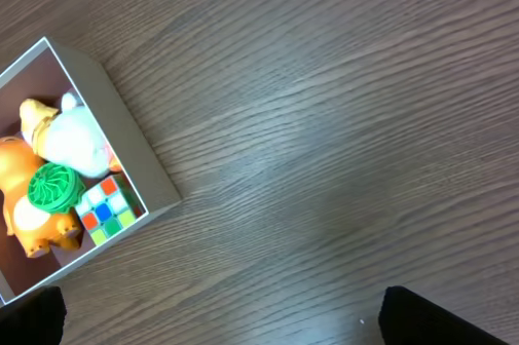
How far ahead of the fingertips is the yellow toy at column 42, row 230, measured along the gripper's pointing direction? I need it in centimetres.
~22.7cm
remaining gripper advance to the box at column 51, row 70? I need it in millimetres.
~291mm
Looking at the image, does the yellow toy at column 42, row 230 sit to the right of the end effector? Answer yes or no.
no
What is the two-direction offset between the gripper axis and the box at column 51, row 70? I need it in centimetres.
17.4cm left, 3.5cm up
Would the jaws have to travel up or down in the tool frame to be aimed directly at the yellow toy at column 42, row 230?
down
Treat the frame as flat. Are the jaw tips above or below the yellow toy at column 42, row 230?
below
